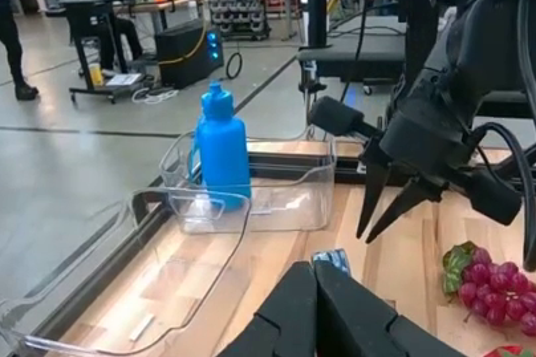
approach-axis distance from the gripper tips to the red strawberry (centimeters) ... 18.7
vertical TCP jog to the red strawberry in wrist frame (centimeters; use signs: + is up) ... -18.1
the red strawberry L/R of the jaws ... right
